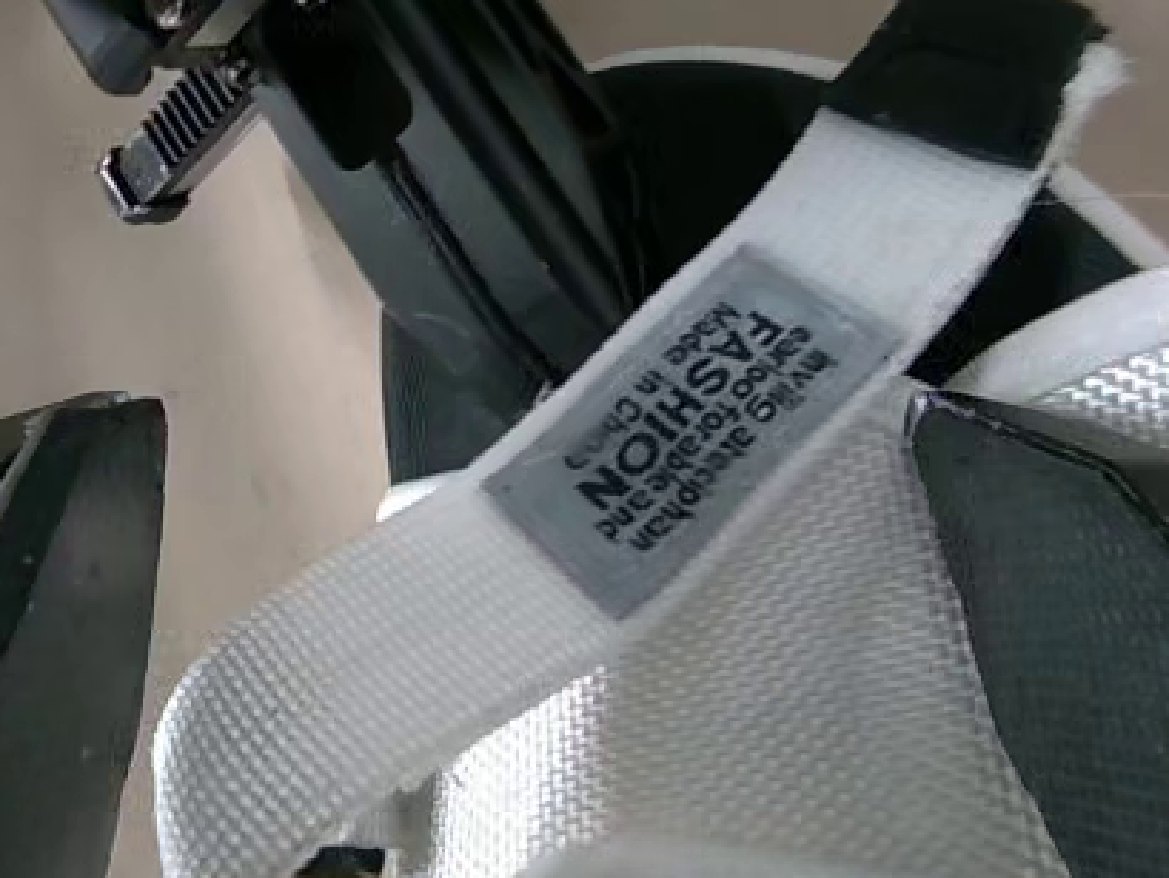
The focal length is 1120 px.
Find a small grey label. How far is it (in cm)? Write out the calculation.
Location: (634, 480)
Edges: (552, 558), (818, 291)
Size in the image = √((818 − 552)² + (558 − 291)²) = 377 px
Real size ≈ 3.4 cm
Depth = focal length × real size ÷ size in the image = 1120 × 3.4 ÷ 377 = 10.1 cm
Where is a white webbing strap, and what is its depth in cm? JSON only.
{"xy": [500, 588], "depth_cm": 9.1}
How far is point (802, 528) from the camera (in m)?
0.102
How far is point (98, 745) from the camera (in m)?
0.076
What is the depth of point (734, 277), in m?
0.101
